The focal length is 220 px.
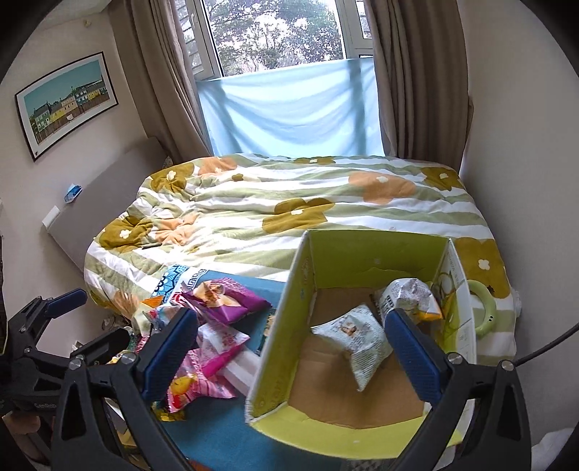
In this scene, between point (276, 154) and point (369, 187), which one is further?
point (276, 154)

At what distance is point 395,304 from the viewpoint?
0.28 metres

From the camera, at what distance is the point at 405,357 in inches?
3.63

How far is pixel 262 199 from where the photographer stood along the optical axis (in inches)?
39.56

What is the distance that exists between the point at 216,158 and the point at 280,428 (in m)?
1.43

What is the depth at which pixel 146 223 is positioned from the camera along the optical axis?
100.6 cm

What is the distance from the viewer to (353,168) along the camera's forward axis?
1.01 metres

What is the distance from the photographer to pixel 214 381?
30.3 cm

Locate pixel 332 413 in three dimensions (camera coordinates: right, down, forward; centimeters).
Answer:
(6.3, 24.9, 25.9)

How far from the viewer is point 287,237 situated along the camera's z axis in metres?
0.79

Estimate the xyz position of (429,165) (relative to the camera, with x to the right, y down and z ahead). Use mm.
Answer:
(791, -468, 1027)

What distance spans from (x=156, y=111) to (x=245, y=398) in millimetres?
1815

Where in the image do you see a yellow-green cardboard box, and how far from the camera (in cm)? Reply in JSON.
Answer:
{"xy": [278, 337], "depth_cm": 26.5}

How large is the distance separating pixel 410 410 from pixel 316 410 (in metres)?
0.15

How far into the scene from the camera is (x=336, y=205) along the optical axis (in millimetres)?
867

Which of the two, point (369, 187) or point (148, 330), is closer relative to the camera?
point (148, 330)

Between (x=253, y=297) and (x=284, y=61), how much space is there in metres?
1.47
